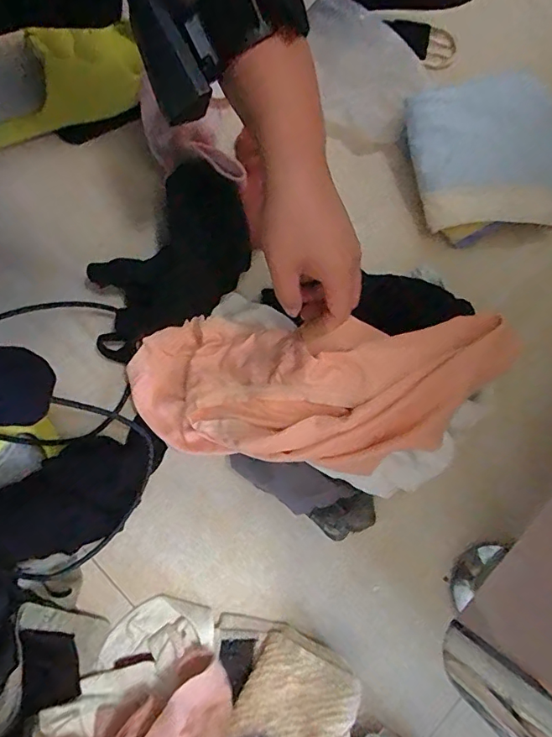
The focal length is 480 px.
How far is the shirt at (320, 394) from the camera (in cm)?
40.8
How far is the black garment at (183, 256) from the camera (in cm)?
47.7
